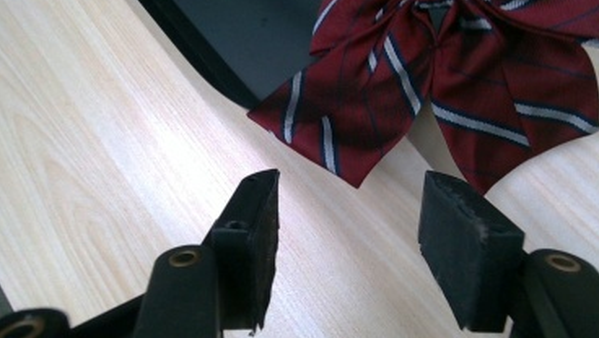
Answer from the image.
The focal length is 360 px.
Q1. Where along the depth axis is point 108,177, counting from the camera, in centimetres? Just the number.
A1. 21.7

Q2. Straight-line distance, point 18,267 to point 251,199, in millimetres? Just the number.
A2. 221

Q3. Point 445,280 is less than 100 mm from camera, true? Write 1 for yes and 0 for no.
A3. 1

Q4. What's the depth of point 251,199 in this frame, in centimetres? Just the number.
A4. 8.5

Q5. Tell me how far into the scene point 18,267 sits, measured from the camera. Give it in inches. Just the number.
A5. 8.9

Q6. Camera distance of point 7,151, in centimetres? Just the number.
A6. 23.9

